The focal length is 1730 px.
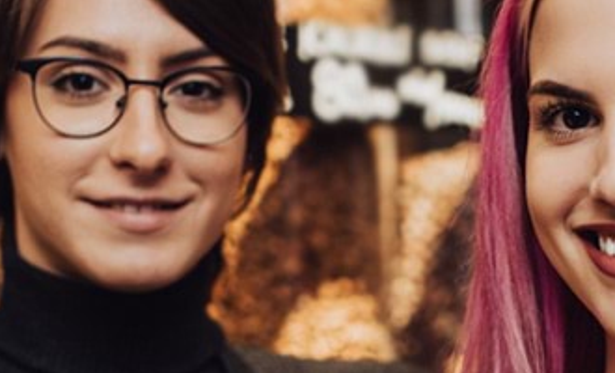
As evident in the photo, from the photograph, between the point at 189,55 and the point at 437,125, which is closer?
the point at 189,55

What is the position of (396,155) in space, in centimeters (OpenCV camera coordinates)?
(11, -4, 211)

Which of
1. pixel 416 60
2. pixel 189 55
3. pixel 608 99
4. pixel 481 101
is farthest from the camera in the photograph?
pixel 416 60

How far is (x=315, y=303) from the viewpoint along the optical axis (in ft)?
6.57

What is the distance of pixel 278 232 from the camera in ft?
6.45

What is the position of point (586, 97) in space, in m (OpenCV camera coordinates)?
(0.18, -0.06, 1.10)

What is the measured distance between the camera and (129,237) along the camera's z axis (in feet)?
5.08

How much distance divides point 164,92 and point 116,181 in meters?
0.10

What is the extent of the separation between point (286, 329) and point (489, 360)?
76 cm

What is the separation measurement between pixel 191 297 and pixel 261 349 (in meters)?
0.17

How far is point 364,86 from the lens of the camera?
1.98 meters

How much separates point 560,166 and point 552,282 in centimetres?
16

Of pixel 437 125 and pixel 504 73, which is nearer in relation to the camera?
pixel 504 73

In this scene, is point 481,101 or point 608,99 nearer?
point 608,99

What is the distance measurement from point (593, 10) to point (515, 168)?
16cm

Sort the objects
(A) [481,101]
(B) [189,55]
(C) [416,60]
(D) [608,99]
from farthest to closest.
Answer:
(C) [416,60]
(B) [189,55]
(A) [481,101]
(D) [608,99]

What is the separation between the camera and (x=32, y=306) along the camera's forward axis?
1.60m

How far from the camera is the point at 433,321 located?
6.89ft

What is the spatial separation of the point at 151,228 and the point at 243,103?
155mm

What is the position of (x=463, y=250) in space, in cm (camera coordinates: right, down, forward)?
(19, 8, 209)

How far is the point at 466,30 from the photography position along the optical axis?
221cm

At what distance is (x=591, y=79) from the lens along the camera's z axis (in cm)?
109

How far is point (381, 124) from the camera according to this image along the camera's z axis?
203 centimetres
